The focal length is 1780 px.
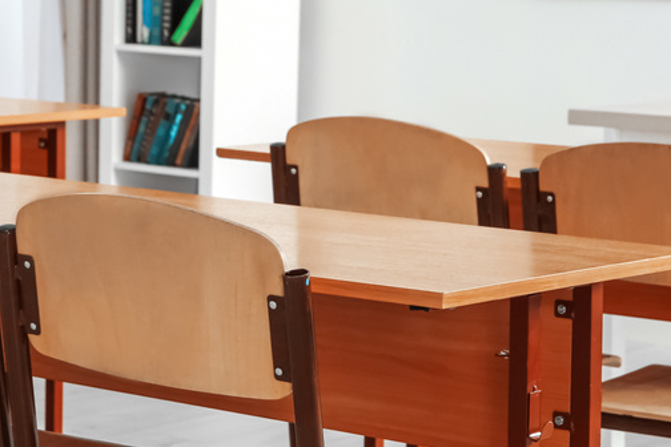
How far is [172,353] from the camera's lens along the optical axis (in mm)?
1670

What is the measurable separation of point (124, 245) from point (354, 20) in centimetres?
434

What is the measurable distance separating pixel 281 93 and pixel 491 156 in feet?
9.61

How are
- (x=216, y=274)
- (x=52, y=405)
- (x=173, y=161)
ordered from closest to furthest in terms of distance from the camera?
1. (x=216, y=274)
2. (x=52, y=405)
3. (x=173, y=161)

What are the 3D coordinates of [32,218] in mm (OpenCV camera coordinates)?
(-294, -4, 1718)

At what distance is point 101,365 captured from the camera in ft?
5.61

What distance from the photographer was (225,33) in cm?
564

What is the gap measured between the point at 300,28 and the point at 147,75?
548 millimetres

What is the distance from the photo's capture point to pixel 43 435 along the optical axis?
2168 mm

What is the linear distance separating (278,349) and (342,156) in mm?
1026

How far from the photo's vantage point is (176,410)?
423cm

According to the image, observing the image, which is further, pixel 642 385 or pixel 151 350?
pixel 642 385

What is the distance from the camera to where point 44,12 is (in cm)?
589

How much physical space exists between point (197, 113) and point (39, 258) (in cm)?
411

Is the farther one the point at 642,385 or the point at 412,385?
the point at 642,385

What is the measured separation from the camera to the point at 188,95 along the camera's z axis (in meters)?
6.03

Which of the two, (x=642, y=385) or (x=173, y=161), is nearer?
(x=642, y=385)

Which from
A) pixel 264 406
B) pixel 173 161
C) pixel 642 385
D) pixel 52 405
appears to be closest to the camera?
pixel 264 406

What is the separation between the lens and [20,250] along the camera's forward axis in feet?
5.72

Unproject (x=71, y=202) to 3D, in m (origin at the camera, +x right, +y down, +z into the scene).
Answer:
(-0.25, -0.02, 1.68)

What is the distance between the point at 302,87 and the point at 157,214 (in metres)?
4.48

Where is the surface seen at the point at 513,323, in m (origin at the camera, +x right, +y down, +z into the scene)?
(0.18, 0.10, 1.81)

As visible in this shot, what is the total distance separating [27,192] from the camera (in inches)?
92.2
